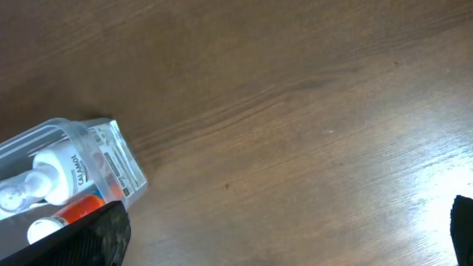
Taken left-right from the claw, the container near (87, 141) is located 20.8 cm to the left.
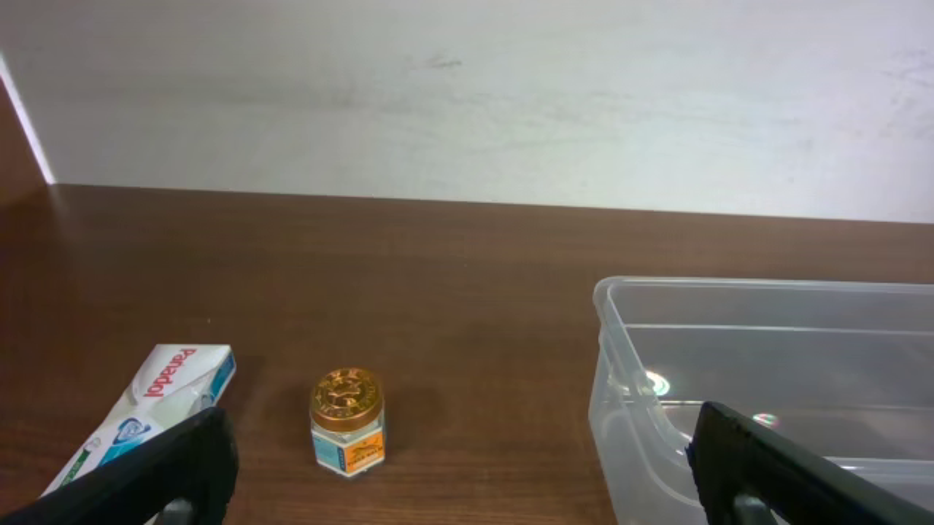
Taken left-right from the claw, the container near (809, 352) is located 22.3 cm to the right.
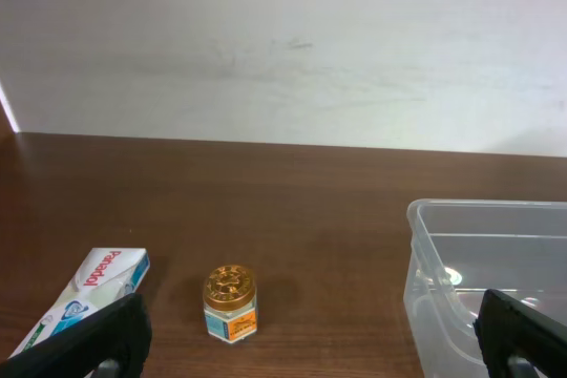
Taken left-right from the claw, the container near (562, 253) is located 22.3 cm to the right.
